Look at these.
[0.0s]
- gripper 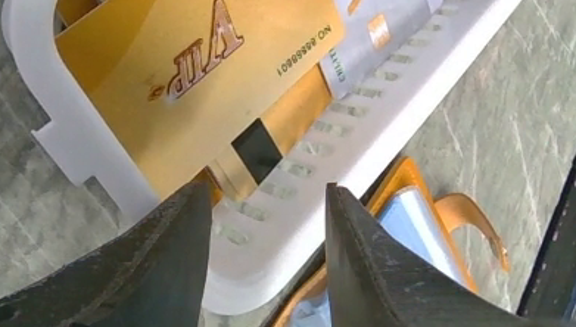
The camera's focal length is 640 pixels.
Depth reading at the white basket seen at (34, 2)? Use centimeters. about 12.6 cm
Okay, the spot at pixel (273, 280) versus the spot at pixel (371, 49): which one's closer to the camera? the spot at pixel (273, 280)
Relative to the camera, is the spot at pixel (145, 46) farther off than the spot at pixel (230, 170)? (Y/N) N
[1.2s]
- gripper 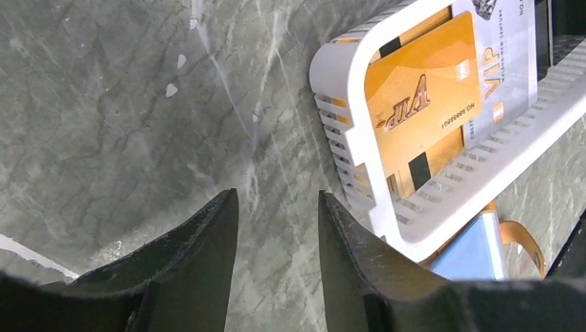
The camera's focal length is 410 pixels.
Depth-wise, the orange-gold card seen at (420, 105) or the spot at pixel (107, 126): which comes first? the spot at pixel (107, 126)
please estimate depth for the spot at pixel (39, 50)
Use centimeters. about 11.9 cm
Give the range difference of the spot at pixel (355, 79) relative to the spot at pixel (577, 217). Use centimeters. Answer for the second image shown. about -24.9 cm
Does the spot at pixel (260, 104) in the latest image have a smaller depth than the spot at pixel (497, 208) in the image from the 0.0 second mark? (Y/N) Y
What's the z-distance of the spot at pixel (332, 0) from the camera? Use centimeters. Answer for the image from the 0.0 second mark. about 19.8 cm
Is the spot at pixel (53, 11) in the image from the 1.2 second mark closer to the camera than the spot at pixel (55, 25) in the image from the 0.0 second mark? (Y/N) Y
